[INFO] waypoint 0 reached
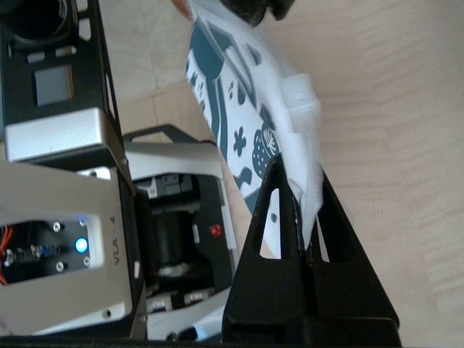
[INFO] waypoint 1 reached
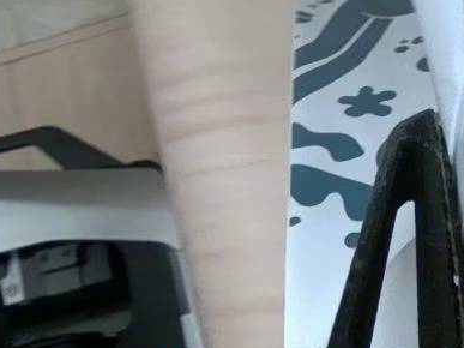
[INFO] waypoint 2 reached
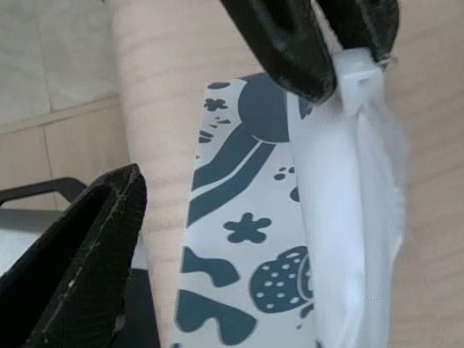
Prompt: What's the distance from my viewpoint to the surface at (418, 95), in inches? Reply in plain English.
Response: The scene depth at the surface at (418, 95) is 10.5 in.

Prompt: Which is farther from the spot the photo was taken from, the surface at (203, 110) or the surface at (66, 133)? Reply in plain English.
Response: For the surface at (203, 110) versus the surface at (66, 133), the deeper object is the surface at (66, 133).

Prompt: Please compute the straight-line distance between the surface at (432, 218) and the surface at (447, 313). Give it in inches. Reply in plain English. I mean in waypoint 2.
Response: The segment joining the surface at (432, 218) and the surface at (447, 313) has a length of 1.7 in.

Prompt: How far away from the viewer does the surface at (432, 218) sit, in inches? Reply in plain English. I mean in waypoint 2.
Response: The surface at (432, 218) is at a depth of 9.7 in.

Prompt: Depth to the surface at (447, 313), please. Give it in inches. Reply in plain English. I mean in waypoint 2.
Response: Looking through the camera, the surface at (447, 313) is about 9.1 in away.

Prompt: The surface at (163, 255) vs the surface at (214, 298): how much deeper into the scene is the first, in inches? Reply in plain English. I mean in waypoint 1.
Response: Along the optical axis, the surface at (163, 255) is offset behind the surface at (214, 298) by 22.0 in.

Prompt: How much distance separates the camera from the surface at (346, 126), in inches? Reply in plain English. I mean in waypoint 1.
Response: Looking through the camera, the surface at (346, 126) is about 10.8 in away.

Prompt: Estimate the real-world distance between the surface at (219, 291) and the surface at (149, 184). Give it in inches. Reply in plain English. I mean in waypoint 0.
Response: Straight-line distance, the surface at (219, 291) to the surface at (149, 184): 13.4 in.

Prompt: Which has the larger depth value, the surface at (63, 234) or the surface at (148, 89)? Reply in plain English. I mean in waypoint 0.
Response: For the surface at (63, 234) versus the surface at (148, 89), the deeper object is the surface at (148, 89).

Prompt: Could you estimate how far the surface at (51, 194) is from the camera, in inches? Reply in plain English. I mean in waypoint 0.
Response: The scene depth at the surface at (51, 194) is 12.9 in.

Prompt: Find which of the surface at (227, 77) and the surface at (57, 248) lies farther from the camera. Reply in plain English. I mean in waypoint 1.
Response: Of the surface at (227, 77) and the surface at (57, 248), the more distant from the viewpoint is the surface at (57, 248).

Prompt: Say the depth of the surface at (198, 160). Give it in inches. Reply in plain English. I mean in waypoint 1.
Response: The depth of the surface at (198, 160) is 11.7 in.

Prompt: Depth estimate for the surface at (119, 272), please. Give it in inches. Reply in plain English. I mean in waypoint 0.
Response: The surface at (119, 272) appears at a camera distance of 16.5 in.

